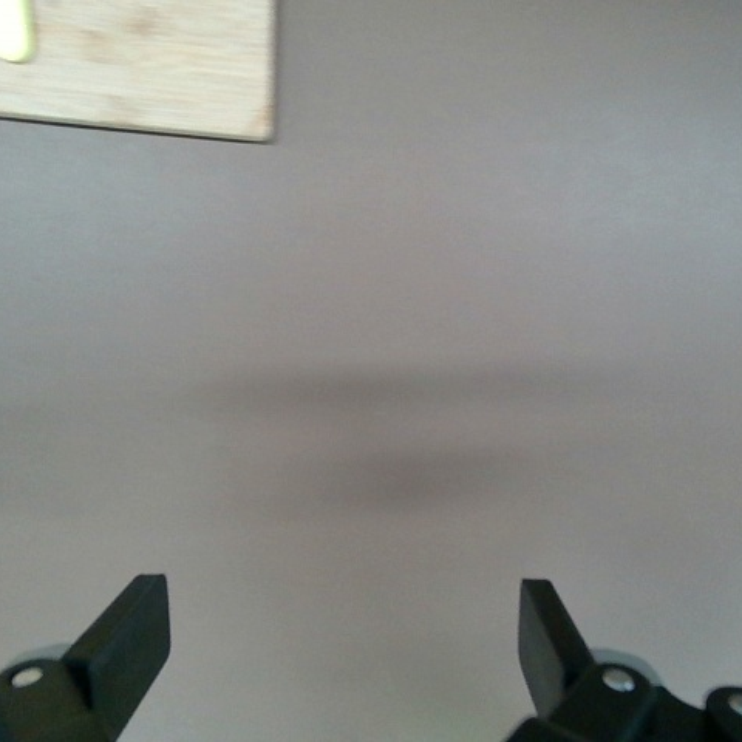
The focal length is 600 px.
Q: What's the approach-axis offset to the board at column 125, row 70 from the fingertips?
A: 26.4 centimetres.
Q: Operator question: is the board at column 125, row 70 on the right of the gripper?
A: No.
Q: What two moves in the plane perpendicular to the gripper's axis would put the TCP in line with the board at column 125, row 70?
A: Left by 16.4 centimetres, up by 23.4 centimetres.
